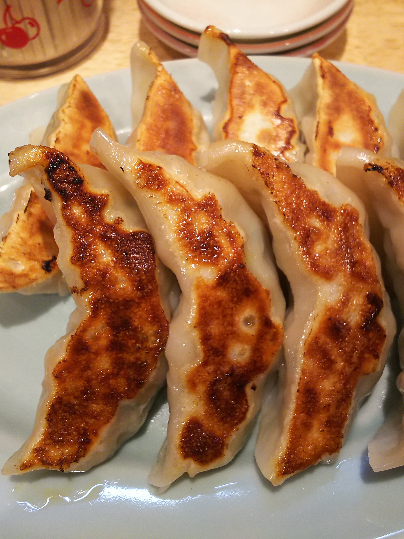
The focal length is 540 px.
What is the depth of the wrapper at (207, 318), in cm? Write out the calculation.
Endpoints: (101, 131), (162, 488)
Real span ~ 10.7 cm
Span in the image = sqrt((162 - 101)**2 + (488 - 131)**2) = 362 px
Distance from the camera = focal length * real span / span in the image = 540 * 10.7 / 362 = 16.0 cm
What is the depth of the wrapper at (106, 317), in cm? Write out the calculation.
Endpoints: (92, 166), (86, 470)
Real span ~ 8.9 cm
Span in the image = sqrt((92 - 86)**2 + (470 - 166)**2) = 304 px
Distance from the camera = focal length * real span / span in the image = 540 * 8.9 / 304 = 15.8 cm
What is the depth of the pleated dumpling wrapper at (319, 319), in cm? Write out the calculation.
Endpoints: (241, 139), (299, 471)
Real span ~ 9.9 cm
Span in the image = sqrt((299 - 241)**2 + (471 - 139)**2) = 337 px
Distance from the camera = focal length * real span / span in the image = 540 * 9.9 / 337 = 15.9 cm
